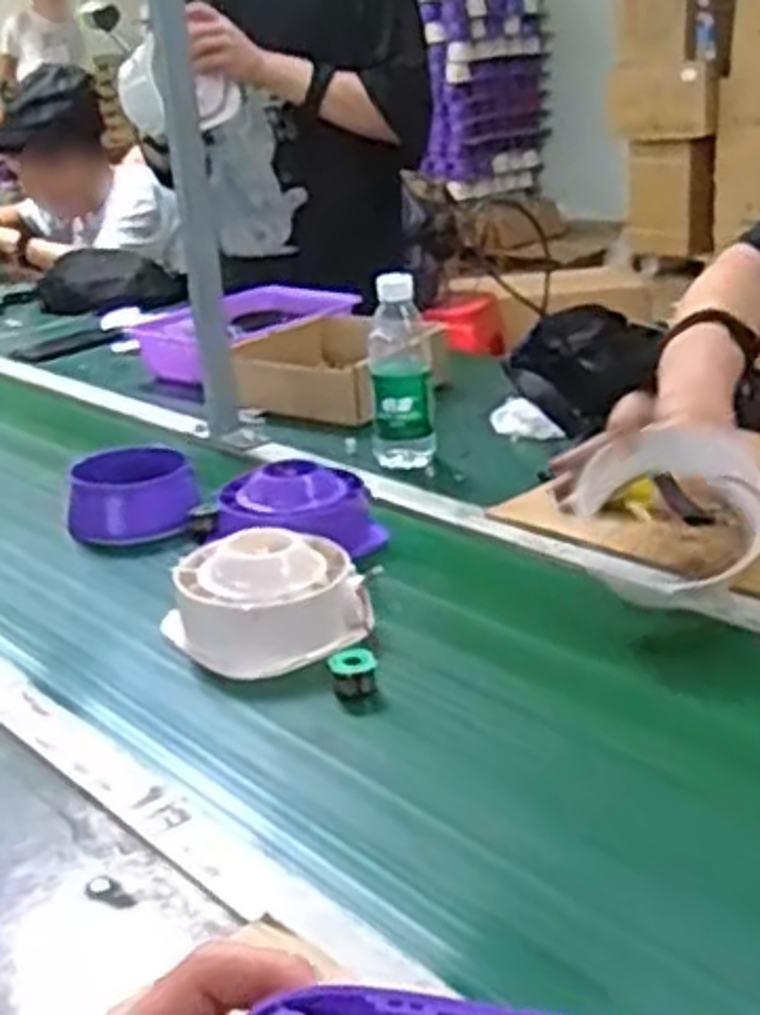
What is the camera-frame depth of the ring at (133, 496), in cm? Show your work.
Edges: (67, 496), (202, 496)
True size parallel to the image plane ≈ 12.7 cm
Apparent size = 202 - 67 = 135 px
Focal length ≈ 1210 px
Depth = focal length × true size / apparent size = 1210 × 12.7 / 135 = 113.8 cm
